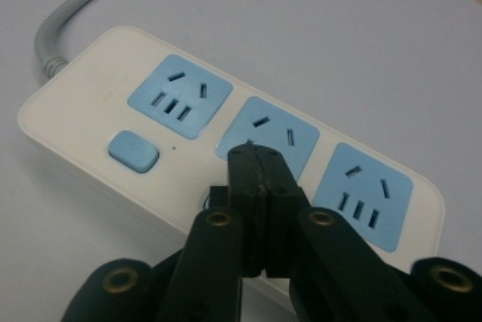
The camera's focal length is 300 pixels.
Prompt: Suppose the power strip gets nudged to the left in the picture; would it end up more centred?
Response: no

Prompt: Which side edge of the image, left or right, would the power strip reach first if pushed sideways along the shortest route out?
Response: left

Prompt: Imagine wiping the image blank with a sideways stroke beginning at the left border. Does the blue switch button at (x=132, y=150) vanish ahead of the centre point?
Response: yes

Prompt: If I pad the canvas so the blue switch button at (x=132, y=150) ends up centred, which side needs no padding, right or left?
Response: right

